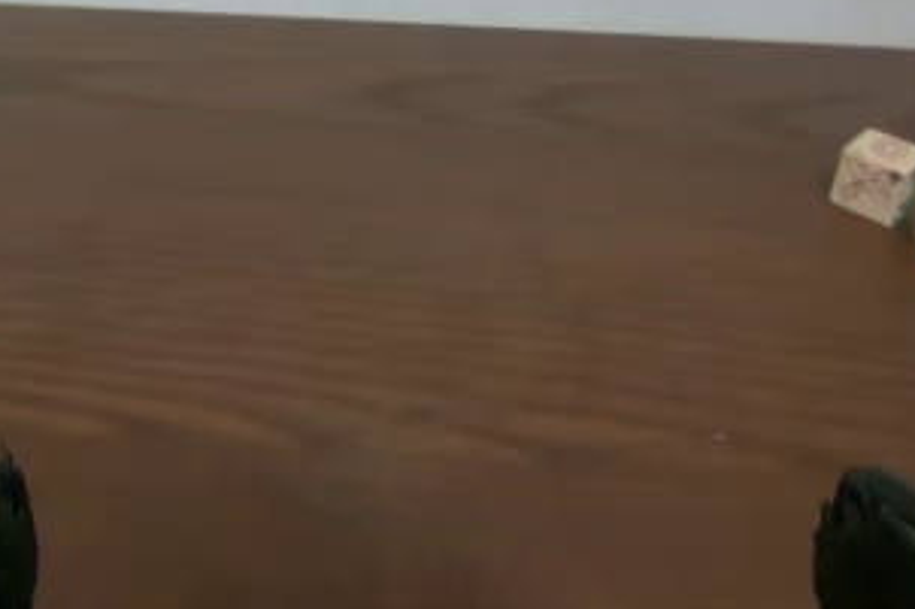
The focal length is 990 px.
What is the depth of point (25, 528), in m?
0.096
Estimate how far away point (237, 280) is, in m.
0.389
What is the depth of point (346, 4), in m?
0.625
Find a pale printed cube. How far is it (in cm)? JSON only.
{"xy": [883, 159], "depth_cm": 42.9}
